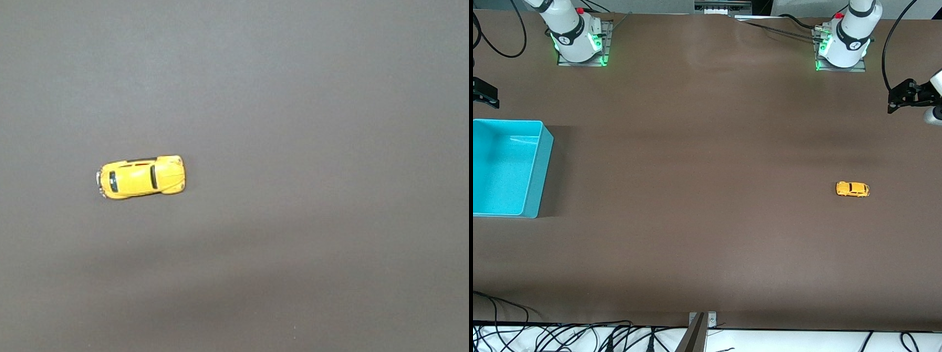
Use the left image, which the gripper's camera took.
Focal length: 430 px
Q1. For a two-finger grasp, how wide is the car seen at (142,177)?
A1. 43 mm or so.

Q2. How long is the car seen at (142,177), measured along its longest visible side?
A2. Estimated 110 mm.

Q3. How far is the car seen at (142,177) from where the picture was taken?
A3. 529 mm.

